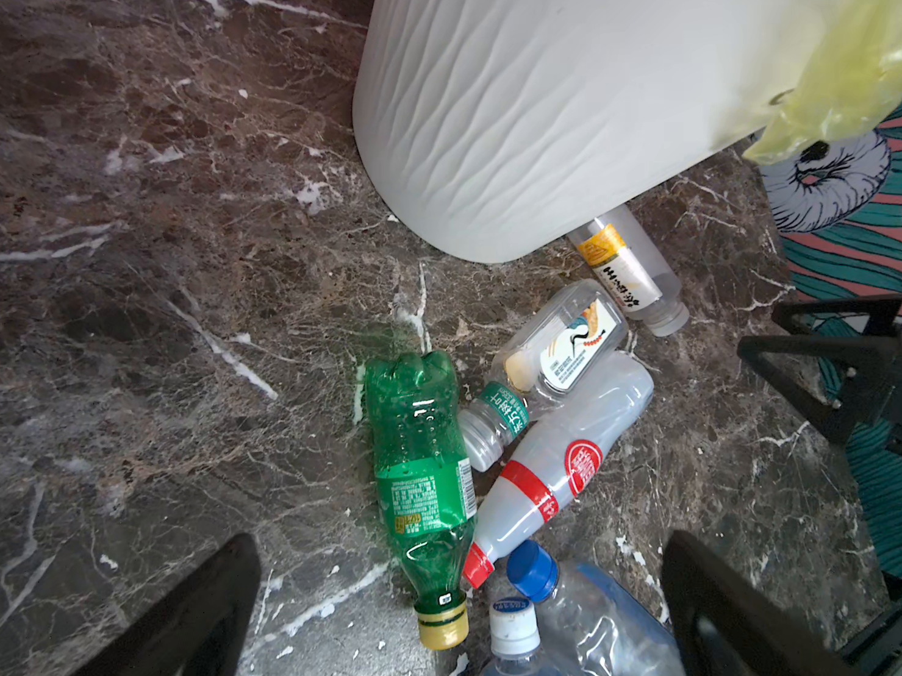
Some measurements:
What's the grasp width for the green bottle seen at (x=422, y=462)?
5.5 cm.
